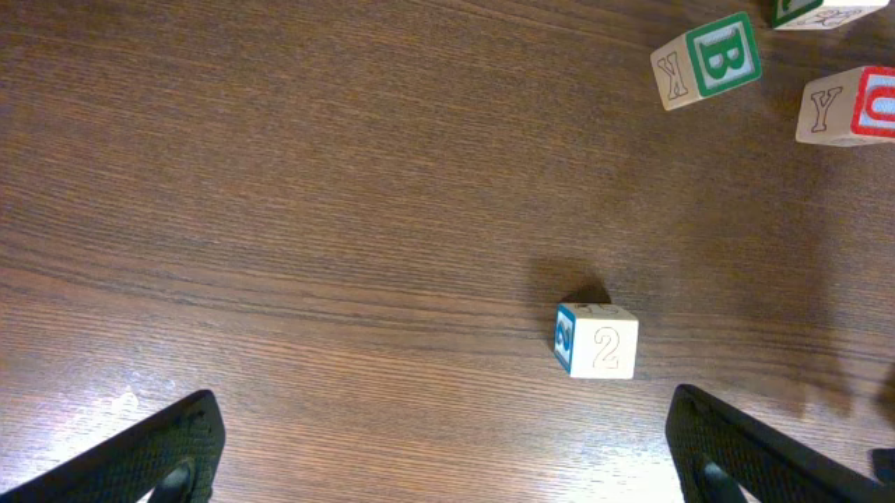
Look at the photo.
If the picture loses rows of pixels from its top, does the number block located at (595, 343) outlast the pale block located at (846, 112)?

yes

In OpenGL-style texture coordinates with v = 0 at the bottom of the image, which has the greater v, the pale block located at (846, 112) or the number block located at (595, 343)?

the pale block

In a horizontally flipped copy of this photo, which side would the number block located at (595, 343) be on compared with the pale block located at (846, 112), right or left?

right

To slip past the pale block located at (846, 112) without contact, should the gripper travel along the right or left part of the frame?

left

